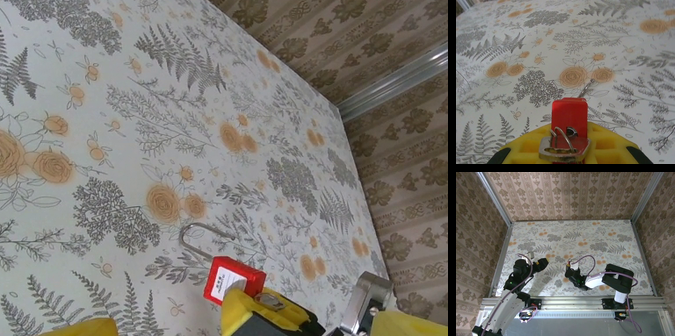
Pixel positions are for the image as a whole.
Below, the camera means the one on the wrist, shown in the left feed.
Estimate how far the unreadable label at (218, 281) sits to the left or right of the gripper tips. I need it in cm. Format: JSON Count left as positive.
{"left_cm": 1.9}
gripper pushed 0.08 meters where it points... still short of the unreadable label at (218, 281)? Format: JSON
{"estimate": true}
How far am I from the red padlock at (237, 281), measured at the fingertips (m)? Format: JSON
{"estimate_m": 0.191}
